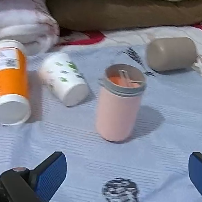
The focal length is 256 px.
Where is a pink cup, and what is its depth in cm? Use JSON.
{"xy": [119, 104], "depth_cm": 35.0}
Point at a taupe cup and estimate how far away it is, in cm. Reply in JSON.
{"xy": [171, 53], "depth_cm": 56.0}
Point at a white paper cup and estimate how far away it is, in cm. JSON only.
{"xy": [64, 83], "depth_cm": 42.2}
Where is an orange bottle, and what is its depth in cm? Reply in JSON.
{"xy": [7, 80], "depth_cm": 36.9}
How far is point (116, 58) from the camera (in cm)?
60.7
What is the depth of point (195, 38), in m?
0.83
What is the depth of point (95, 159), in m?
0.38
